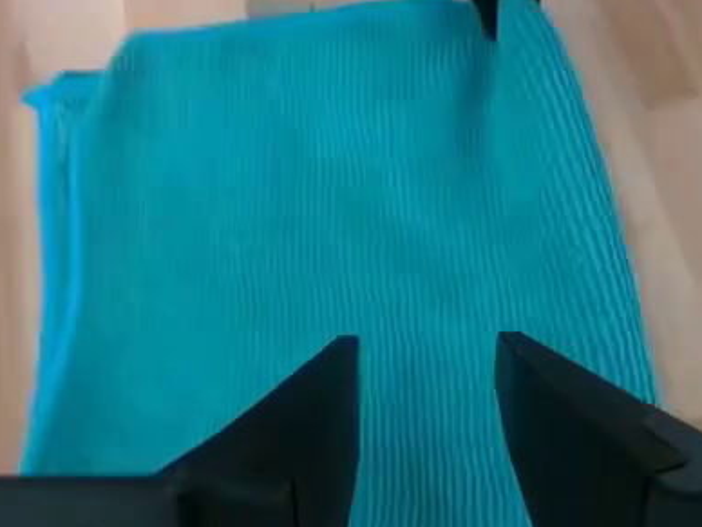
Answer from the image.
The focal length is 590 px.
Say which is nearer to the lens: the spot at pixel (341, 205) or the spot at pixel (11, 395).
Answer: the spot at pixel (341, 205)
Which is nearest the camera out of the spot at pixel (502, 346) and the spot at pixel (377, 249)?
Answer: the spot at pixel (502, 346)
Measure the straight-line distance from the spot at pixel (502, 346) to the spot at pixel (529, 288).
Answer: 2.7 cm
From the camera's point of view, which is nearer: the spot at pixel (529, 288) or the spot at pixel (431, 20)?
Answer: the spot at pixel (529, 288)
In this image, is the spot at pixel (607, 238) over 31 cm away from the camera? Write 1 for yes and 0 for no.
Answer: 0
